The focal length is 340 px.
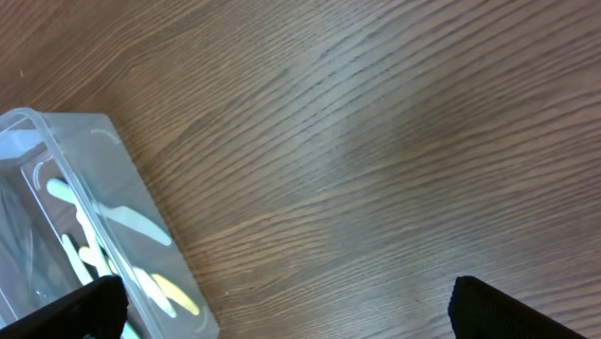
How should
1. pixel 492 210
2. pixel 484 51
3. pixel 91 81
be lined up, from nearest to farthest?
pixel 484 51 < pixel 492 210 < pixel 91 81

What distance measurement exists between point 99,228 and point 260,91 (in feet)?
0.64

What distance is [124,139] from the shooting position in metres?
0.38

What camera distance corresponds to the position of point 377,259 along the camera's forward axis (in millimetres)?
349

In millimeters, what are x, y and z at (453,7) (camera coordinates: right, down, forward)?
(125, -133, 288)

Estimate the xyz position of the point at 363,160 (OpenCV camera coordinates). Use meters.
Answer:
(0.059, -0.009, 0.330)

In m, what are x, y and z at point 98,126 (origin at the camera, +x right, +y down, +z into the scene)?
(-0.215, -0.046, 0.353)

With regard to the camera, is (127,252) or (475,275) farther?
(127,252)

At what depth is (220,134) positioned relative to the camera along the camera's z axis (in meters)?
0.35

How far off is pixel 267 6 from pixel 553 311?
386mm

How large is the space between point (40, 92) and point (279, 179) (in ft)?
1.01

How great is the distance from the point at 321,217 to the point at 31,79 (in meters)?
0.38

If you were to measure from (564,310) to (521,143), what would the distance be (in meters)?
0.16

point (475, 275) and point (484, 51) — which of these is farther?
point (475, 275)

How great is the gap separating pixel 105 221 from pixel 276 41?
0.23 meters

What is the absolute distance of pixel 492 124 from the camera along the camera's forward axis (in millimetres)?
301

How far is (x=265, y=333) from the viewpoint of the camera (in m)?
0.40

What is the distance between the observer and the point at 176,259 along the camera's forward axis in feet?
1.30

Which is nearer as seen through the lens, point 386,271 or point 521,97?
point 521,97

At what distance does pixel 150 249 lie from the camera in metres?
0.39

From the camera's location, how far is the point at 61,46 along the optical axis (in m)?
0.37

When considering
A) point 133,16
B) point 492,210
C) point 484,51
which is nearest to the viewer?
point 484,51

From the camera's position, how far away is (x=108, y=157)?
348 mm
